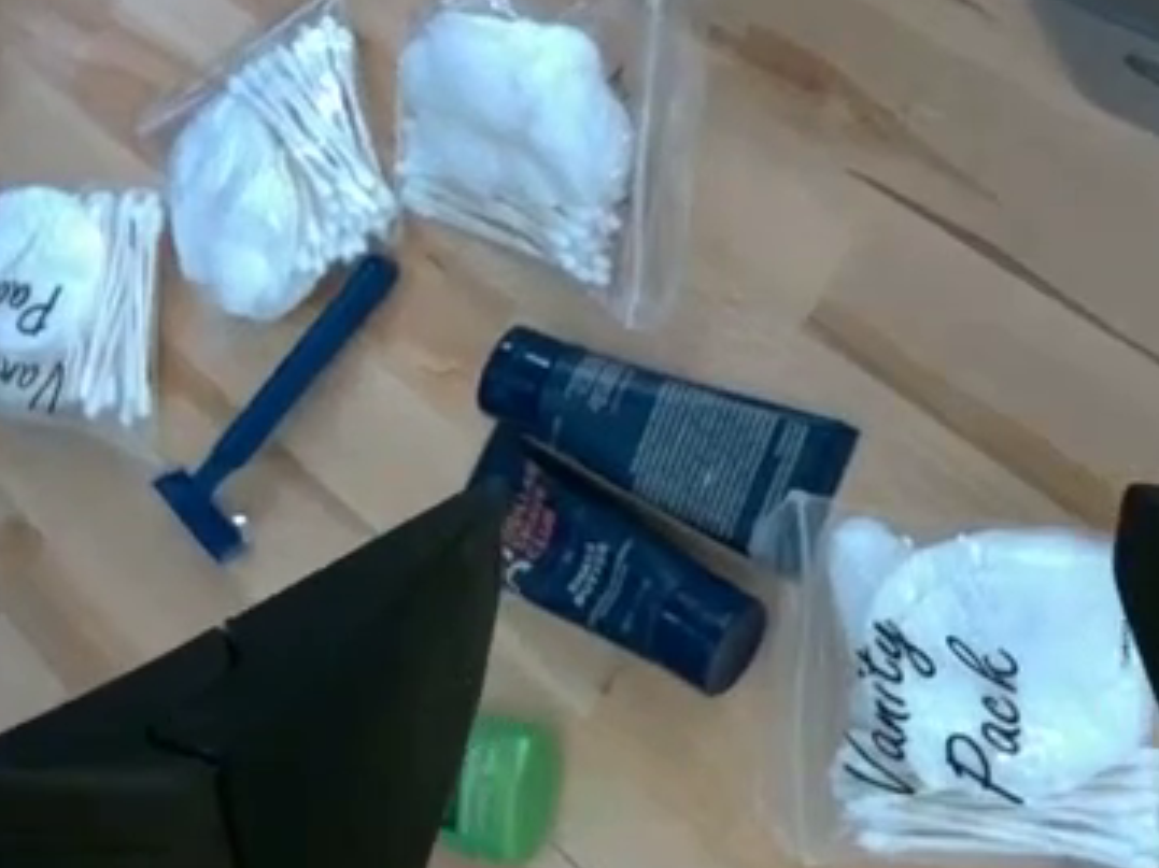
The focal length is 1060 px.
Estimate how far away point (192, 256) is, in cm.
34.6
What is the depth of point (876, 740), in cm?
25.8
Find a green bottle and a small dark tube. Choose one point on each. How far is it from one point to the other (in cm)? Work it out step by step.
Green bottle: at (505, 798), depth: about 28.6 cm
Small dark tube: at (592, 566), depth: about 29.3 cm
Offset across the image: about 6.6 cm
Depth offset = 29.3 - 28.6 = 0.7 cm
Total distance = sqrt(offset across the image^2 + depth offset^2) = sqrt(6.6^2 + 0.7^2) = 6.6 cm
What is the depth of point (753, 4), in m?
0.311
